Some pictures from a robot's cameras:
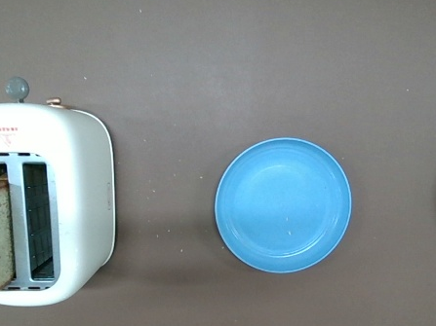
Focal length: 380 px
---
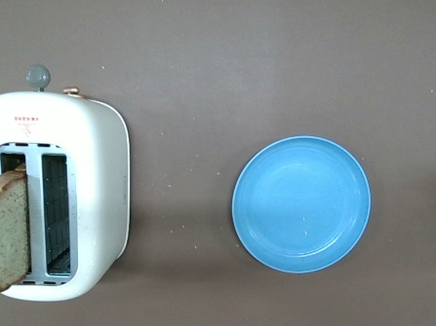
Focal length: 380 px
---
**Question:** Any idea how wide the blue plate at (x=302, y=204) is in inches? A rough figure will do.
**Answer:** 8

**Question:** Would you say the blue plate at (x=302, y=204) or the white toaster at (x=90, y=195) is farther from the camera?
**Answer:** blue plate

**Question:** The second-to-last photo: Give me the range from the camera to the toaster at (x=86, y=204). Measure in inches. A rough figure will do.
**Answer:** 17

